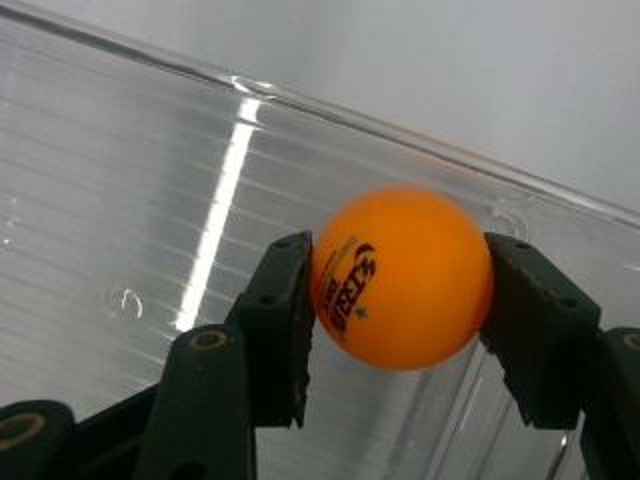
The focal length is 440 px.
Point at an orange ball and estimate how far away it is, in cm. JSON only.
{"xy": [403, 265], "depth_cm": 7.4}
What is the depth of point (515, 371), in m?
0.079
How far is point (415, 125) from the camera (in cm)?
15.0
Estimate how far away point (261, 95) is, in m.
0.153
